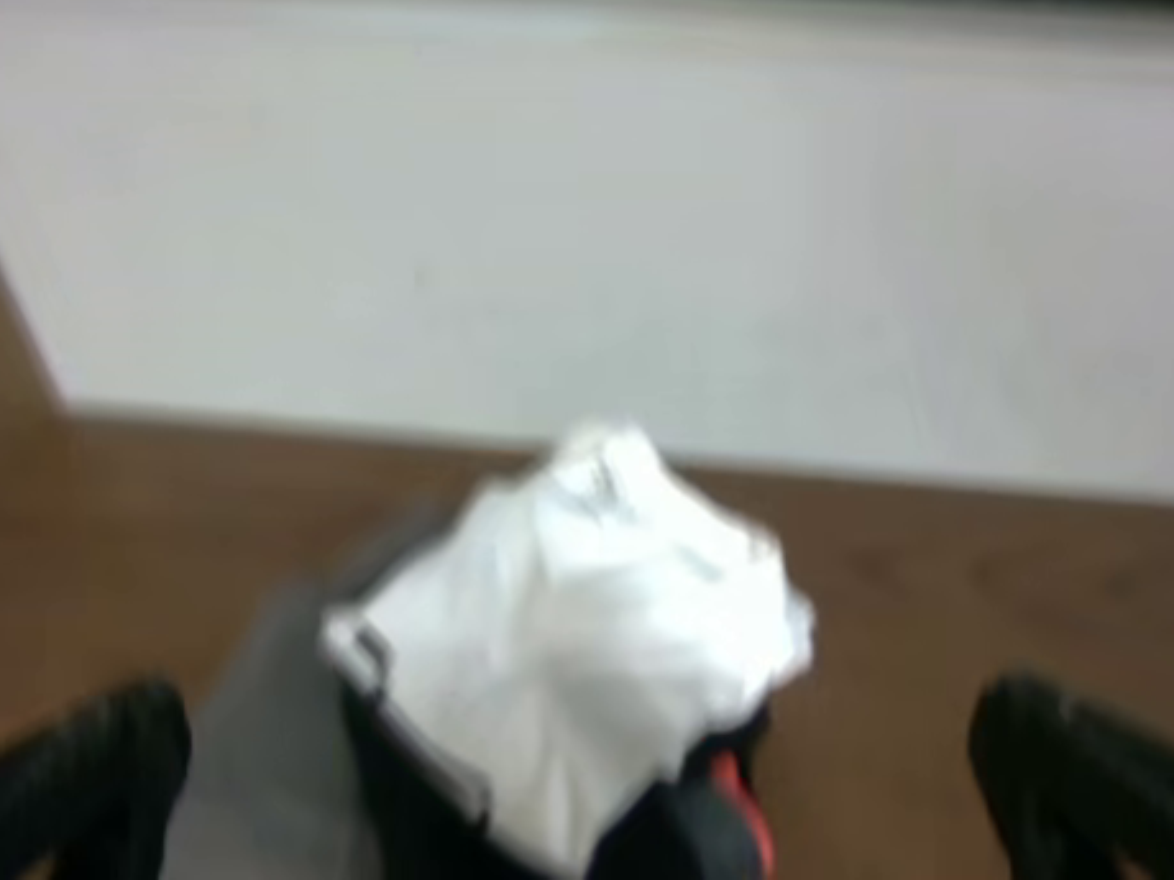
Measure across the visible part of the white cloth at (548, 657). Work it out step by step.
Real size ~ 19.3 cm
Edge pixels: (432, 764), (713, 506)
Size in the image = sqrt((713 - 432)**2 + (764 - 506)**2) = 381 px
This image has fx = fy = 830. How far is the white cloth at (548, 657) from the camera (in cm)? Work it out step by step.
Distance from the camera = focal length * real size / size in the image = 830 * 19.3 / 381 = 42.0 cm
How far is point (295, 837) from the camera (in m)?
0.40
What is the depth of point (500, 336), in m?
0.67
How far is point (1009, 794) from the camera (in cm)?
8.8
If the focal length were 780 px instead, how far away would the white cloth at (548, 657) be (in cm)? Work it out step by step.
Distance from the camera = focal length * real size / size in the image = 780 * 19.3 / 381 = 39.5 cm
